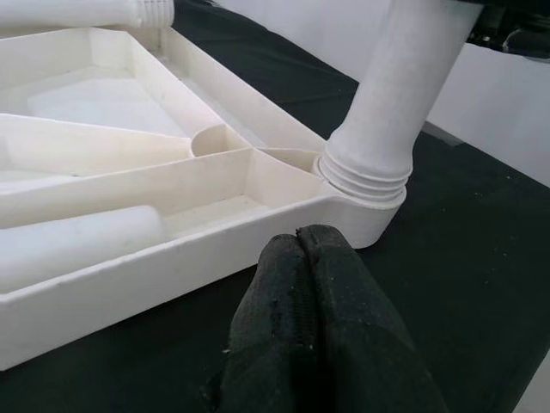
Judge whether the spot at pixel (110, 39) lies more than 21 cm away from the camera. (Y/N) Y.
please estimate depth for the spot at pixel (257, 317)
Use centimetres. 6.4 cm.
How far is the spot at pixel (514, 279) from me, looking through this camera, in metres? 0.237 m.
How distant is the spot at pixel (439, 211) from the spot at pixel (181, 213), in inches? 7.9 in.
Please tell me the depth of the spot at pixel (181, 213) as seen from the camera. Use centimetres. 21.3 cm.
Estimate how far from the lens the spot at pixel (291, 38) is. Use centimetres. 56.5 cm.
